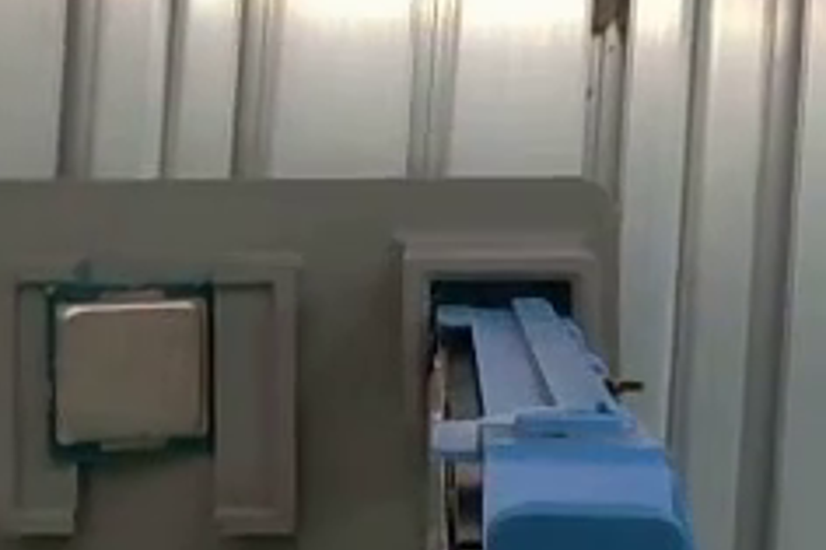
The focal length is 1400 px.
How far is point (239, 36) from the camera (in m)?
0.318
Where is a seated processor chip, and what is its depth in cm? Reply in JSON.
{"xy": [134, 369], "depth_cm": 29.8}
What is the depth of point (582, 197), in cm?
31.1
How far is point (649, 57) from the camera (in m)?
0.320
